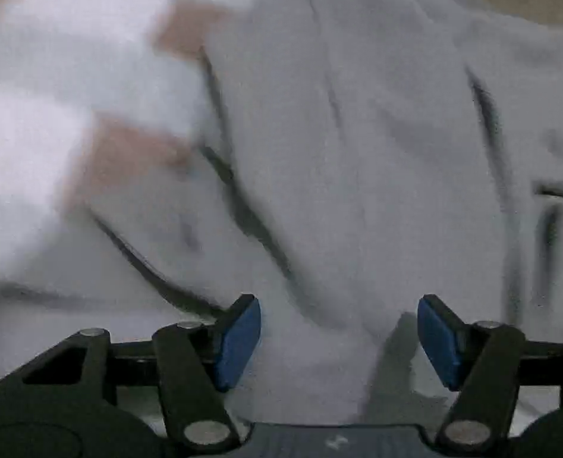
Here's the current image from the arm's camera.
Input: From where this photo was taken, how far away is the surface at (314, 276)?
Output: ~18.3 cm
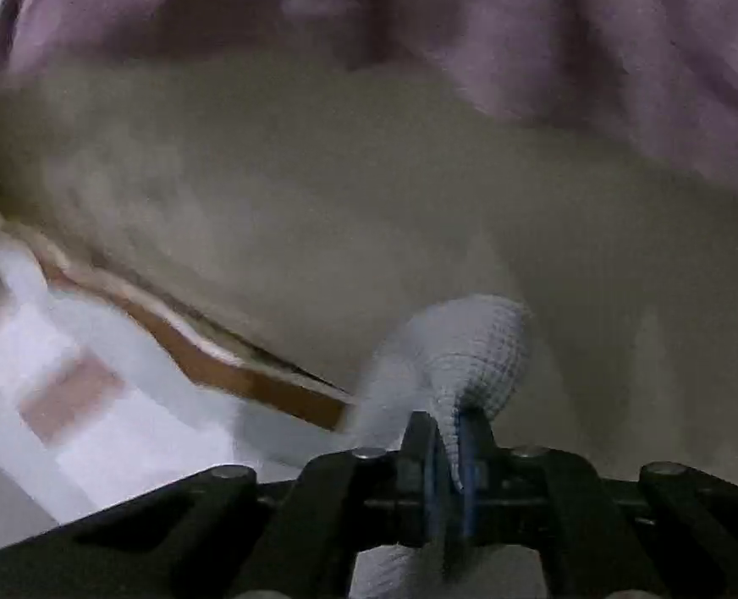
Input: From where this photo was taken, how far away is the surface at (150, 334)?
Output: ~38.4 cm
